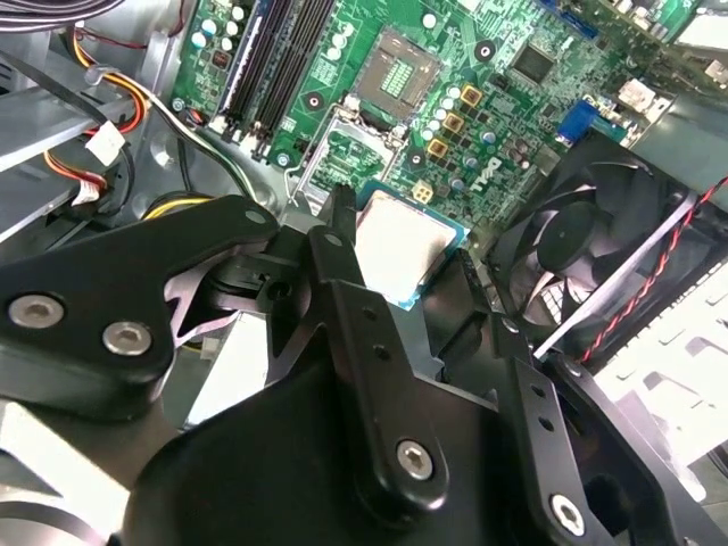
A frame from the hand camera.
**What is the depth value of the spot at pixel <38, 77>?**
Looks like 20.9 cm.

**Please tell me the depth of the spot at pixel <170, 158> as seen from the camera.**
It's roughly 31.0 cm from the lens.

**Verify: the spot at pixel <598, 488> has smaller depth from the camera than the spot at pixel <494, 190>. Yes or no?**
Yes

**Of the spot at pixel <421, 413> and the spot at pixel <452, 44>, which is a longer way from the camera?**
I think the spot at pixel <452, 44>.

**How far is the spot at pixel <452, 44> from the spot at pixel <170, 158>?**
approx 19.9 cm

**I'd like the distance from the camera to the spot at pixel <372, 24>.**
Estimated at 25.6 cm.

